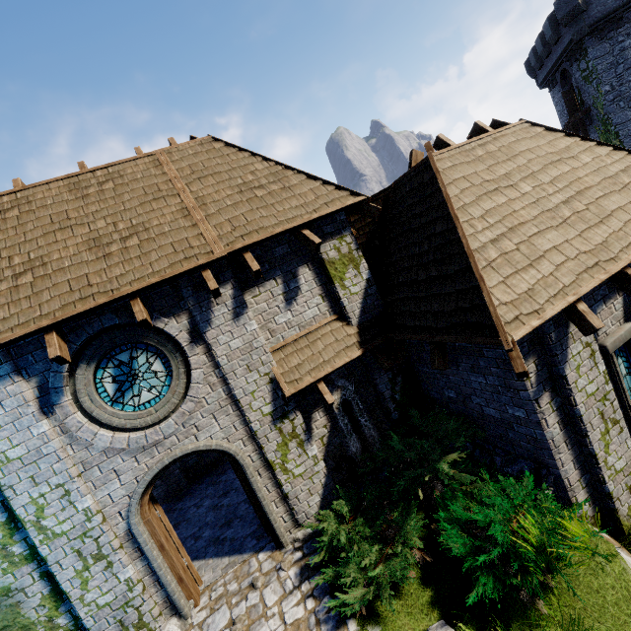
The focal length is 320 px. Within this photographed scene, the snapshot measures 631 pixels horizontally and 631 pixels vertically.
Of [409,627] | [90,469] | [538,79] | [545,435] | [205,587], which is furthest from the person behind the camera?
[538,79]

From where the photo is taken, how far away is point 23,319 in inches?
200

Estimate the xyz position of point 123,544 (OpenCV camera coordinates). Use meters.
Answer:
(-3.45, 4.13, 5.68)

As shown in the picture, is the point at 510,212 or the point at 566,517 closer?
the point at 566,517

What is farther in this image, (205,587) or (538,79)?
(538,79)

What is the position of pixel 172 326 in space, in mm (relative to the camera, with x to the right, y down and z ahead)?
(-2737, 216, 6020)

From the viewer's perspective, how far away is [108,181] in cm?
693

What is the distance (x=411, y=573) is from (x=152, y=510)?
15.9 ft

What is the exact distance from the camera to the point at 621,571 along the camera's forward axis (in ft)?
15.9

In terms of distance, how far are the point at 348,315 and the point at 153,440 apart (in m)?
4.59

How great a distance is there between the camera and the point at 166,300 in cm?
604

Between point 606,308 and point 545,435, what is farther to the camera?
point 606,308

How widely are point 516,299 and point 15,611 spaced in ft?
31.2

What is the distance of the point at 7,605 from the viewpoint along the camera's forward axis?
5.21 meters

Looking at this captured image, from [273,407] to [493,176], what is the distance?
6.38 m

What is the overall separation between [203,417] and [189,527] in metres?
4.75

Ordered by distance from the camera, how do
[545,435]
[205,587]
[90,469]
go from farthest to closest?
1. [205,587]
2. [90,469]
3. [545,435]

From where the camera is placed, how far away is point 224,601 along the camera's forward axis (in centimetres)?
595

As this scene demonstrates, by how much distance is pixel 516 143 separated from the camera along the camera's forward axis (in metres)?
6.94

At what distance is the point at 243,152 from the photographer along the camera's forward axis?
7695mm

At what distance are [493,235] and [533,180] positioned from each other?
2.00 metres

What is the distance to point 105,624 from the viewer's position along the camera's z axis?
5.46 metres

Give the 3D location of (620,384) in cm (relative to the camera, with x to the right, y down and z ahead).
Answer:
(546, 123, 564)
